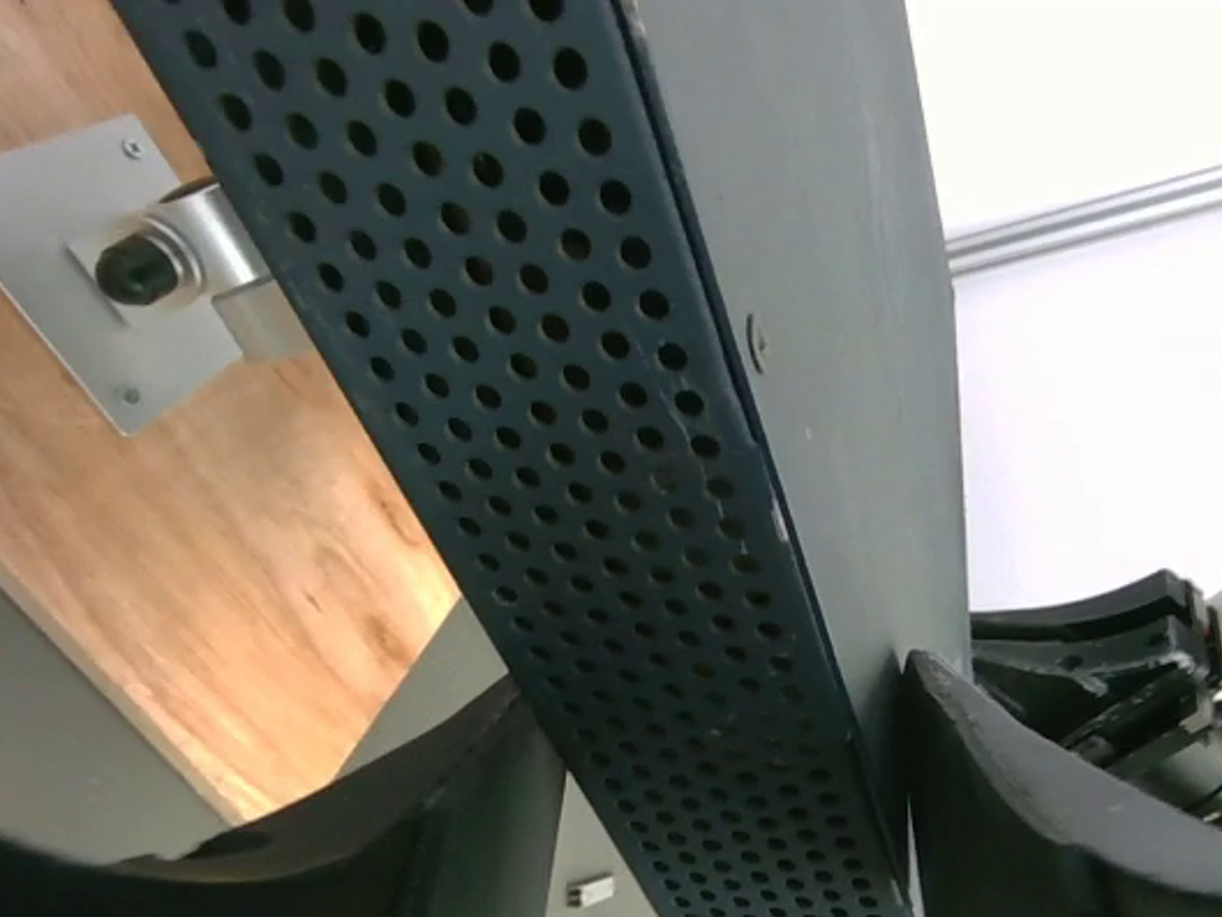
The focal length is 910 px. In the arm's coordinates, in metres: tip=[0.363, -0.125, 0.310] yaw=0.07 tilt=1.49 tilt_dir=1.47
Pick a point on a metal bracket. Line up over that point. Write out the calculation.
Metal bracket: pixel (84, 190)
Spot straight below the gripper: left of the image
Gap right in the image ≈ -0.031 m (measured parallel to the ground, though from here the point appears right of the landing spot)
Gap up in the image ≈ 0.234 m
Image right, in the arm's axes = (cos(yaw), sin(yaw)) = (cos(0.07), sin(0.07)) = (0.998, 0.070)
Image up, in the arm's axes = (-sin(yaw), cos(yaw)) = (-0.070, 0.998)
Move = gap right * image right + gap up * image up = -0.031 * (0.998, 0.070) + 0.234 * (-0.070, 0.998) = (-0.047, 0.231) m
Target = tip + move = (0.363, -0.125) + (-0.047, 0.231) = (0.316, 0.106) m
Distance to move = sqrt((-0.047)^2 + 0.231^2) = 0.236 m
Already lined up (within 0.02 m)? 0.236 >= 0.02, so no
